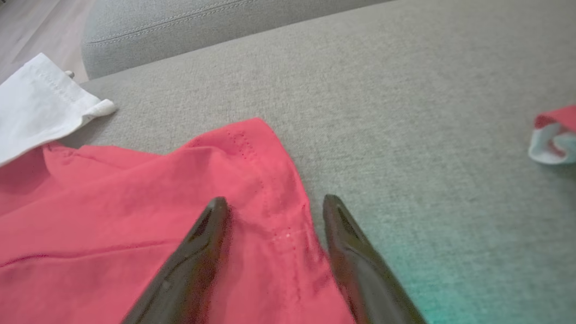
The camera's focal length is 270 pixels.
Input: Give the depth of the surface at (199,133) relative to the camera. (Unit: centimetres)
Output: roughly 15.3 cm
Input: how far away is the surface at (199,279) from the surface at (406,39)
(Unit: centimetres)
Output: roughly 18.4 cm
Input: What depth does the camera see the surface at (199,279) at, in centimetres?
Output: roughly 7.7 cm
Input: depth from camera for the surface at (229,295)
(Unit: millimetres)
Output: roughly 85 mm
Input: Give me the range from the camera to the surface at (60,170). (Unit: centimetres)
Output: roughly 13.5 cm
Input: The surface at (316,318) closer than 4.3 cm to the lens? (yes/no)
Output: no
